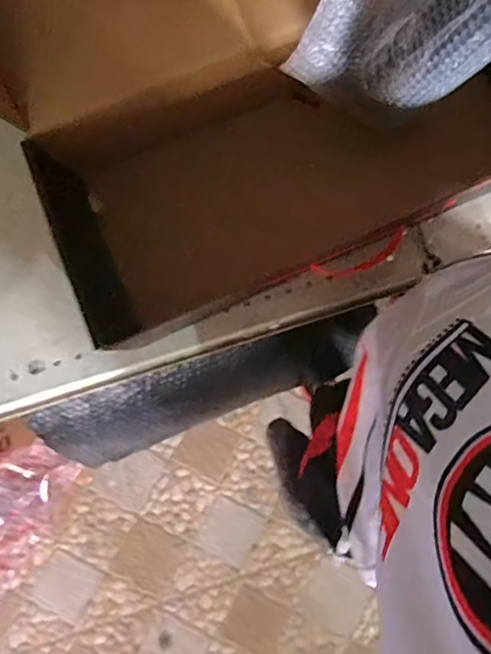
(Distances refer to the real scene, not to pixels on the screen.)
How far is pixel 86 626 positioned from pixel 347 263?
4.215 feet

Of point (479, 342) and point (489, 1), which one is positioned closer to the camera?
point (479, 342)

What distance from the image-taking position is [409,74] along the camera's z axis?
449 millimetres

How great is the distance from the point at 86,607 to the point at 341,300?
1.231 m

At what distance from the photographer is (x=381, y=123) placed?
0.604m

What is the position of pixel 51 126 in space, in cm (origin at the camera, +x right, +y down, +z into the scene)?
(-19.2, -20.8, 52.1)

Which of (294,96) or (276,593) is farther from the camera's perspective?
(276,593)

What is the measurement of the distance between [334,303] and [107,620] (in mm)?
1205

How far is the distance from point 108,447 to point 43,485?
564 millimetres

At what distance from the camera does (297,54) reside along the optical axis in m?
0.476

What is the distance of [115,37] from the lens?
1.634 ft

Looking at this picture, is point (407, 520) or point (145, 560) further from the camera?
point (145, 560)

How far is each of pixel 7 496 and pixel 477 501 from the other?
1.431 meters

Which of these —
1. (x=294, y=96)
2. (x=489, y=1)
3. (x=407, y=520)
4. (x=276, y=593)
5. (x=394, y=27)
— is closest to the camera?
(x=407, y=520)

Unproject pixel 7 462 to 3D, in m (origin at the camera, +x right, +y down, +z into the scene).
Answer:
(-0.556, 0.289, 1.422)

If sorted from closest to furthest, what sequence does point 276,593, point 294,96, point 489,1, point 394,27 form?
point 489,1
point 394,27
point 294,96
point 276,593

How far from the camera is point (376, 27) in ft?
1.449

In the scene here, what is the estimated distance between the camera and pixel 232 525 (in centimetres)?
146.5

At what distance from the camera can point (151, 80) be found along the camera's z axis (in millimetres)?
521

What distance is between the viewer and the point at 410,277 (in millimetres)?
621

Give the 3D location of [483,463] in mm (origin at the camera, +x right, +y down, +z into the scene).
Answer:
(84, 44, 194)

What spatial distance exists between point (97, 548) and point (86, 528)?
0.057m

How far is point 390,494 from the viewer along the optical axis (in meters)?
0.225
